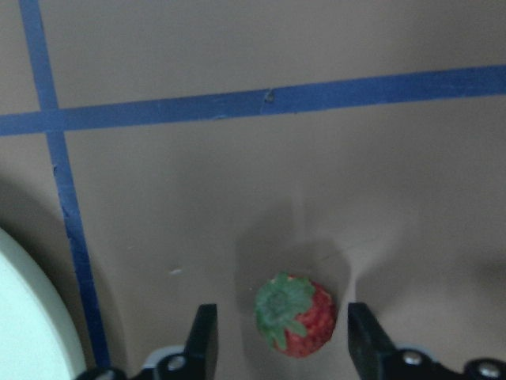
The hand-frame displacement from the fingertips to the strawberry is 0.3 cm to the right, 1.7 cm up and 2.7 cm back.
